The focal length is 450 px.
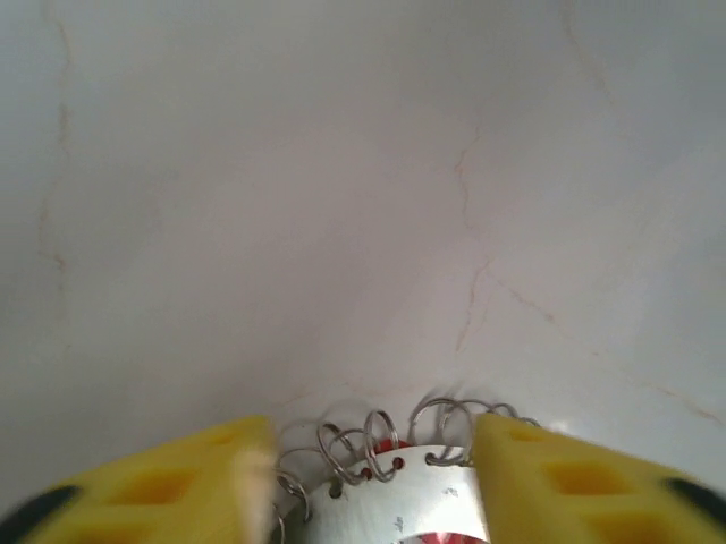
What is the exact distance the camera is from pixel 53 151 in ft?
0.555

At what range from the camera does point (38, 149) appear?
168 mm

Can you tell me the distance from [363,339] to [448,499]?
62 mm

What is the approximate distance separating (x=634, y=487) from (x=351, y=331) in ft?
0.374

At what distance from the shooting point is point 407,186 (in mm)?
194

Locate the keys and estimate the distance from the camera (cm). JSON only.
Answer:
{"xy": [369, 442], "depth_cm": 15.5}

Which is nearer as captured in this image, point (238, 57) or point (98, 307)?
point (98, 307)

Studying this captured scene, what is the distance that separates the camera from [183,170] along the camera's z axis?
17.7 cm

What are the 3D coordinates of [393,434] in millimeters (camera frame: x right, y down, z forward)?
(10, 58, 158)

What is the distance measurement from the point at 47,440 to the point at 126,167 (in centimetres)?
10.0

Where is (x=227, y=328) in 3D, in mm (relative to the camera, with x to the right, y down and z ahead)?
(-49, 20, 160)

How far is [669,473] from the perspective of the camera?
0.066 meters

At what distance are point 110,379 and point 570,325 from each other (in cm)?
17.6

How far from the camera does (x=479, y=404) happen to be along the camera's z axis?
168 mm

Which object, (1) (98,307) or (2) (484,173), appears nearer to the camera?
(1) (98,307)

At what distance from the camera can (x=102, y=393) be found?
0.476 feet

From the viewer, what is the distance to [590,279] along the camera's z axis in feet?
0.641

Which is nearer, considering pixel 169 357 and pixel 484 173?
pixel 169 357
